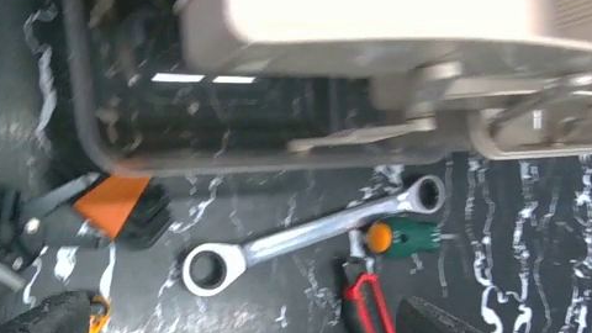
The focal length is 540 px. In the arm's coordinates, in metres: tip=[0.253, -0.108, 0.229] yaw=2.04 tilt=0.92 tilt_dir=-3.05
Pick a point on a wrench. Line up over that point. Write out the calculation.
Wrench: at (419, 199)
Where the gripper would land: (99, 256)
Error right in the image ≈ 0.258 m
Error up in the image ≈ 0.041 m
Image right, in the arm's axes = (cos(yaw), sin(yaw)) = (cos(2.04), sin(2.04)) = (-0.452, 0.892)
Image up, in the arm's axes = (-sin(yaw), cos(yaw)) = (-0.892, -0.452)
Move = error right × image right + error up × image up = 0.258 × (-0.452, 0.892) + 0.041 × (-0.892, -0.452) = (-0.153, 0.212) m
Target = tip + move = (0.253, -0.108) + (-0.153, 0.212) = (0.100, 0.104) m
Length of the move = √((-0.153)² + 0.212²) = 0.261 m
Lined up before moving (within 0.02 m)? 0.261 ≥ 0.02, so no
